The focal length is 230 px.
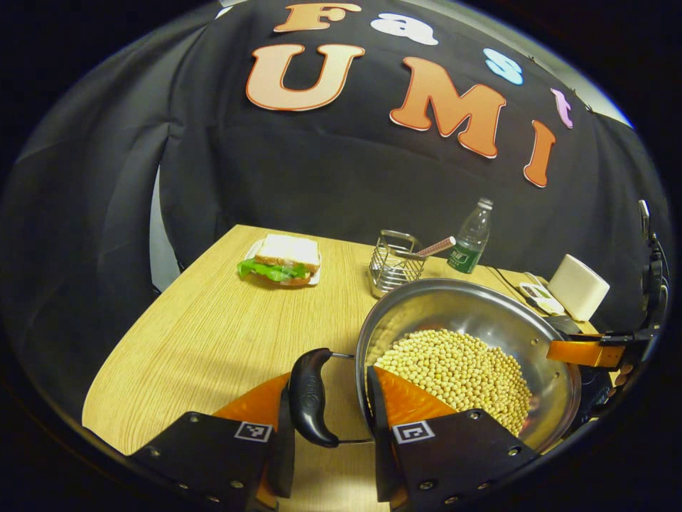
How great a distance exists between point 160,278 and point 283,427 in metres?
0.891

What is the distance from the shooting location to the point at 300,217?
644 mm

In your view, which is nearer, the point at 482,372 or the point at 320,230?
the point at 482,372

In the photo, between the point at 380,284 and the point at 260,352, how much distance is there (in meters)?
0.229

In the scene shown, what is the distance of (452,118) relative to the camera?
0.468m

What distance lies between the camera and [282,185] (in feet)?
1.961

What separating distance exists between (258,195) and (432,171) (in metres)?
0.501

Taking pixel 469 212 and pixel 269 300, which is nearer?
pixel 269 300

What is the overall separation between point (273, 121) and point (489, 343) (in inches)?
28.25

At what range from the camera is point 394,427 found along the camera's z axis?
66 millimetres

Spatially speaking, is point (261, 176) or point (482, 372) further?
point (261, 176)

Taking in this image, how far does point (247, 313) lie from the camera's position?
0.267 metres

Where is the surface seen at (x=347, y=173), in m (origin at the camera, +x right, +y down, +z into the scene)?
(0.020, -0.251, 0.571)

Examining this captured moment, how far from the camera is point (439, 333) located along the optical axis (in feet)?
0.793

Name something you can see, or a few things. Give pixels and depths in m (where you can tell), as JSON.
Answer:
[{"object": "sandwich", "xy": [281, 263], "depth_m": 0.332}, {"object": "steel pot", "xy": [467, 306], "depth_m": 0.245}, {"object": "wire basket", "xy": [393, 263]}, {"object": "wooden table", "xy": [210, 334], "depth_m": 0.218}]

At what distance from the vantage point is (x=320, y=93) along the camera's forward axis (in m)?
0.458

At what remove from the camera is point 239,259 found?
0.382m

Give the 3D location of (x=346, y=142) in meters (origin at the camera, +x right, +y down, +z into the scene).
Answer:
(0.017, -0.339, 0.530)
